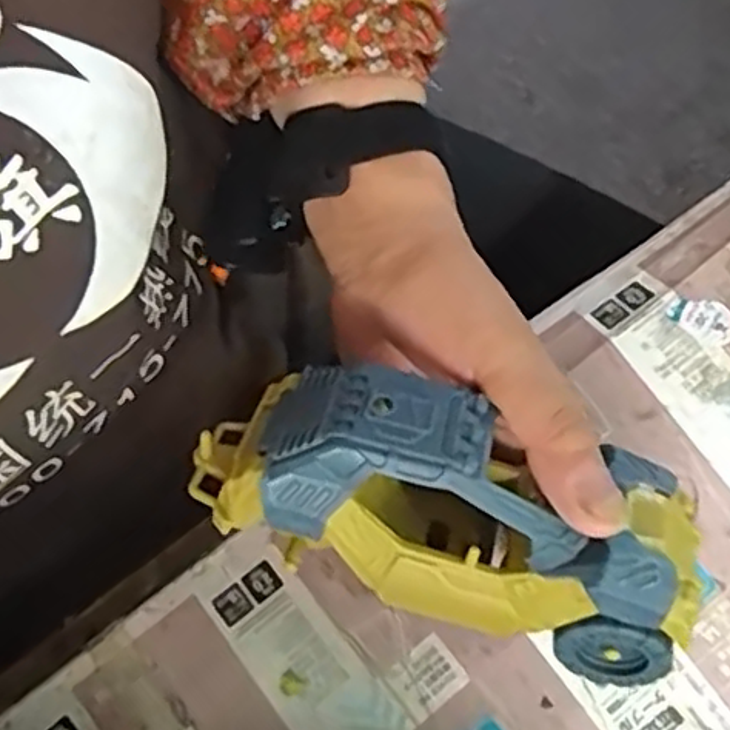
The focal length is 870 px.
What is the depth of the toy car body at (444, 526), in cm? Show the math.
Edge pixels: (206, 431), (697, 620)
Actual size ≈ 17.5 cm
Apparent size = √((697 − 206)² + (620 − 431)²) = 526 px
Depth = focal length × actual size / apparent size = 870 × 17.5 / 526 = 28.9 cm
